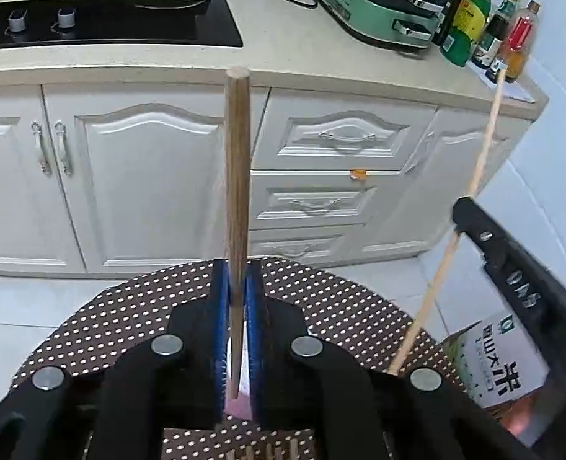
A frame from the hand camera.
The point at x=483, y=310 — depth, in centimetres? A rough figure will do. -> Approx. 116 centimetres.
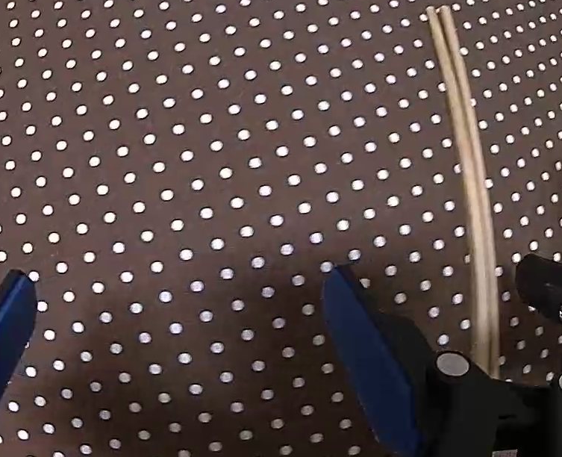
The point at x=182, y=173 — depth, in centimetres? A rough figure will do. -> Approx. 17 centimetres.
